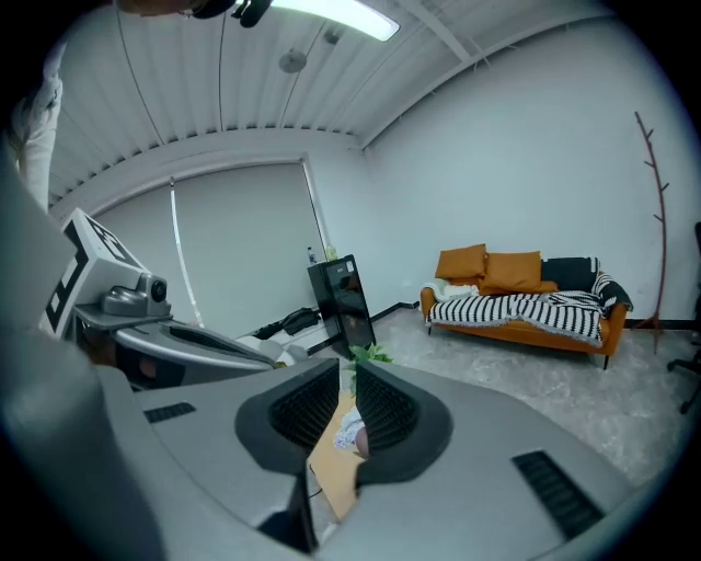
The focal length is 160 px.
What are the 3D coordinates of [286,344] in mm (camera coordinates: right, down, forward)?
(-735, 795, 1794)

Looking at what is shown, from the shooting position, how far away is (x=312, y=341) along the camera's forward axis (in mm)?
1965

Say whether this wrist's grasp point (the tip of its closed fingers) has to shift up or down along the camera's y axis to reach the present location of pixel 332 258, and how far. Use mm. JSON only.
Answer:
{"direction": "up", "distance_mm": 245}

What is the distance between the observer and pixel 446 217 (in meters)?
1.74

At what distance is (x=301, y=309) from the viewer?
203.1cm

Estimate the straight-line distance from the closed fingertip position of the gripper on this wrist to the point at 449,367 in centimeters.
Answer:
151.4

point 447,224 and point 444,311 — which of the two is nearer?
point 444,311

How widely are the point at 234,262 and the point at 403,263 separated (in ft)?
7.56

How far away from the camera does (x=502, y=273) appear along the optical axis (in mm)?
1185

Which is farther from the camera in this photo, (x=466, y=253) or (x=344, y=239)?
(x=344, y=239)

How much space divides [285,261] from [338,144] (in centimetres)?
193.2

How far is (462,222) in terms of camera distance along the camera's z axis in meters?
1.60

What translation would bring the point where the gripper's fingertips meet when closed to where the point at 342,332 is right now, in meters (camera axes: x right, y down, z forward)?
(-0.063, 0.509, 1.509)

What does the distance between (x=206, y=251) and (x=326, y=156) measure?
2013 mm

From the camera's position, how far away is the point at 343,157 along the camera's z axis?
2.19 meters

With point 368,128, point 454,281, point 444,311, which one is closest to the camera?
point 444,311

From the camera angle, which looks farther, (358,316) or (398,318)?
(398,318)

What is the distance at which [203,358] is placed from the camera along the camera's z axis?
6.7cm

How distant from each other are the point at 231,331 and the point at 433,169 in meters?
3.08

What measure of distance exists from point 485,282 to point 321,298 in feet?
5.38

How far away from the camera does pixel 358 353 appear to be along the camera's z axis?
0.53m

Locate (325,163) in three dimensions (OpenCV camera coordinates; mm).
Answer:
(-328, -1583, 2054)

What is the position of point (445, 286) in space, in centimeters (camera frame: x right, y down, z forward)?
(101.4, 10.4, 160.9)

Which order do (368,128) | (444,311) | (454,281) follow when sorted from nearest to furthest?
(444,311)
(454,281)
(368,128)

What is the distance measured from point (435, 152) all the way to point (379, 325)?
7.705 ft

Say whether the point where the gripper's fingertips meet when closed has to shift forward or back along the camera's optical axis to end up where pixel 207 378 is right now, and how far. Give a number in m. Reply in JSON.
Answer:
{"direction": "back", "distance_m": 0.042}

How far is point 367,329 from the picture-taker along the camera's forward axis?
5.795 ft
